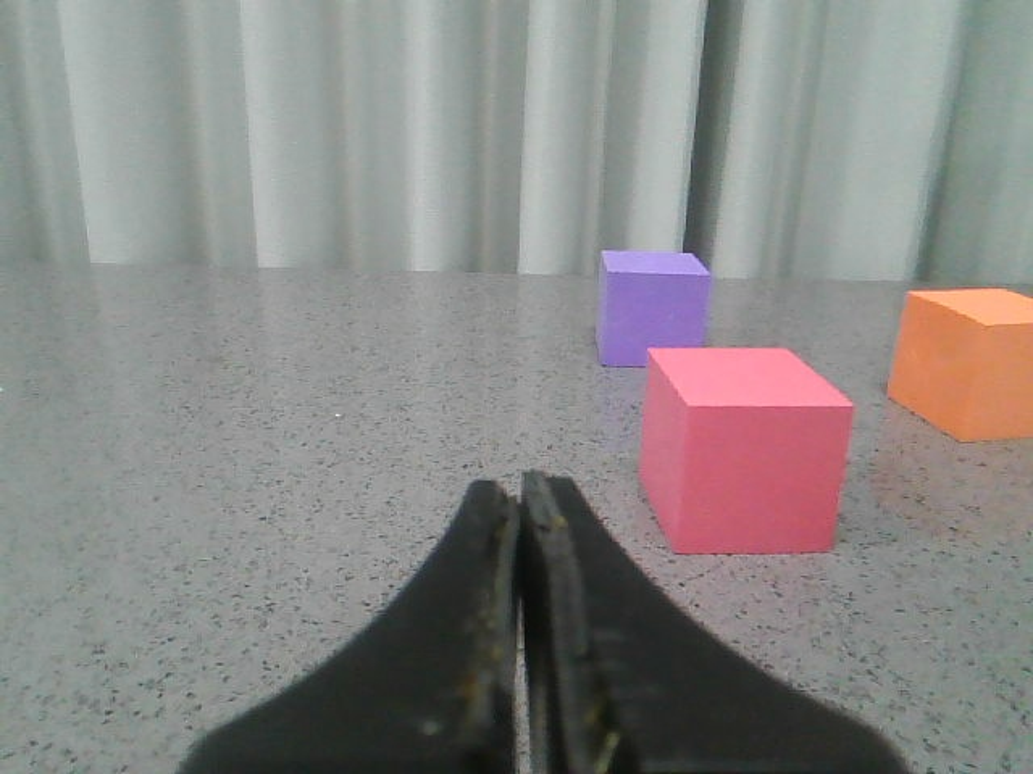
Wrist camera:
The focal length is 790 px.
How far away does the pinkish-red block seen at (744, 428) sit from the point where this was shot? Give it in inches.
around 11.0 inches

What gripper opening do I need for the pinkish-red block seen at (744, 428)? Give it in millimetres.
around 80 millimetres

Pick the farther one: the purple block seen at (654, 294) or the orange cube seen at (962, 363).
the purple block

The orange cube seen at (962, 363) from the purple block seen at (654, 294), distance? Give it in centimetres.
around 16.2 centimetres

